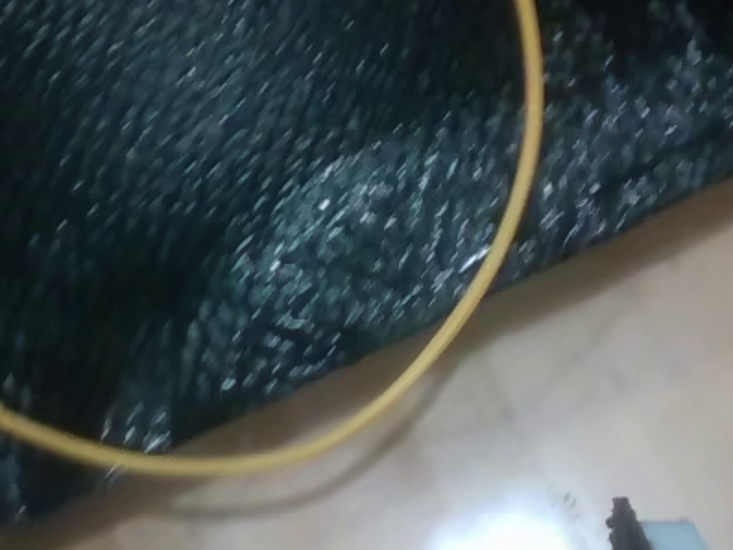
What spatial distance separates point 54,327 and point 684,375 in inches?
9.32

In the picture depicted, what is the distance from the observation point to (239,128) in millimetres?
446

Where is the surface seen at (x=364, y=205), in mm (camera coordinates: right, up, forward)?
(-1, 27, 432)

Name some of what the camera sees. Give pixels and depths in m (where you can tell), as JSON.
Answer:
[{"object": "wooden table", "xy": [612, 416], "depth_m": 0.427}, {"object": "mat", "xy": [154, 83], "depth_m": 0.454}, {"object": "cable", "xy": [538, 83]}]

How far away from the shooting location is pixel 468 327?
43.9 centimetres

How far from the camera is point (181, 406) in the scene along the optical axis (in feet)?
1.339

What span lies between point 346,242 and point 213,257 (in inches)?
2.02

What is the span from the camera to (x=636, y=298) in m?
0.440

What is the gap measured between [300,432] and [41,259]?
0.121 metres

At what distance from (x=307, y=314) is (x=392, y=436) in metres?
0.057

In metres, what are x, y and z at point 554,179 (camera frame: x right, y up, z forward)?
(0.071, 0.036, 0.433)

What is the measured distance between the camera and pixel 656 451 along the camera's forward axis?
42.2cm

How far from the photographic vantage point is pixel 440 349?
0.399m

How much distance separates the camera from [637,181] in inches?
17.03

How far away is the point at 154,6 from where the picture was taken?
46.7cm
